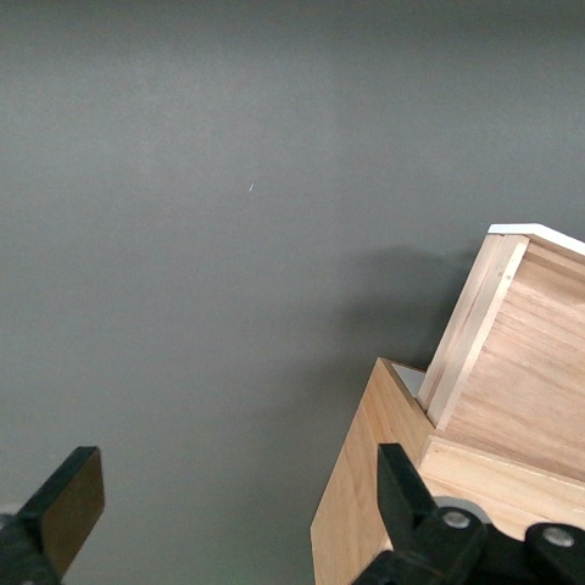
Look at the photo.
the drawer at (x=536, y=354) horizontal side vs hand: right
